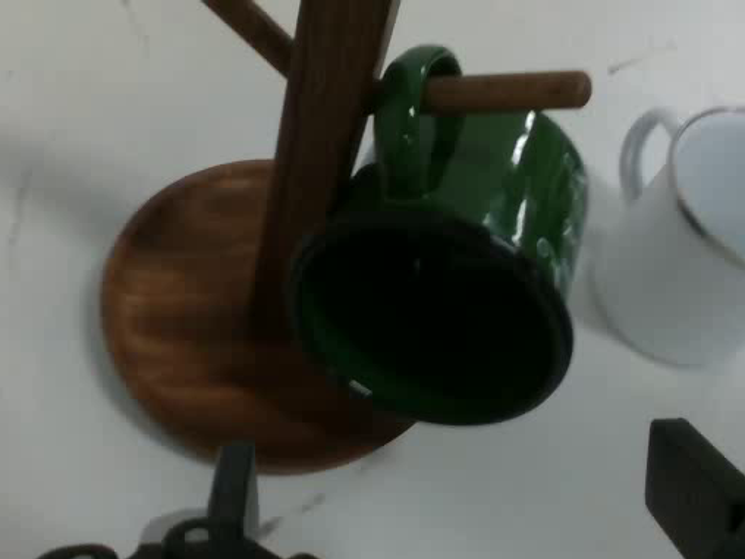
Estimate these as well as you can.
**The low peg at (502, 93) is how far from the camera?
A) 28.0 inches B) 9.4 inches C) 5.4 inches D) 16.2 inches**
B) 9.4 inches

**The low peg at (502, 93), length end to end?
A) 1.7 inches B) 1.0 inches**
A) 1.7 inches

